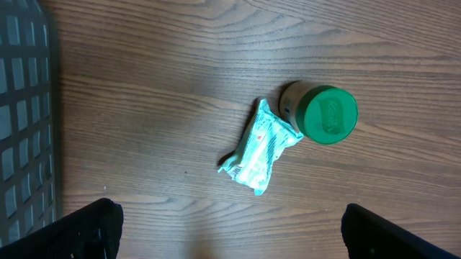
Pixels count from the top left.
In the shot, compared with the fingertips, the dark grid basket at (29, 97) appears higher.
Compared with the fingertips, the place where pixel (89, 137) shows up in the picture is higher.
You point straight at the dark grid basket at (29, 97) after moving 187 mm to the left and 5 mm up.
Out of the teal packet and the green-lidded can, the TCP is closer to the green-lidded can.
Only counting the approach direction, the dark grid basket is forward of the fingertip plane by 135 mm.
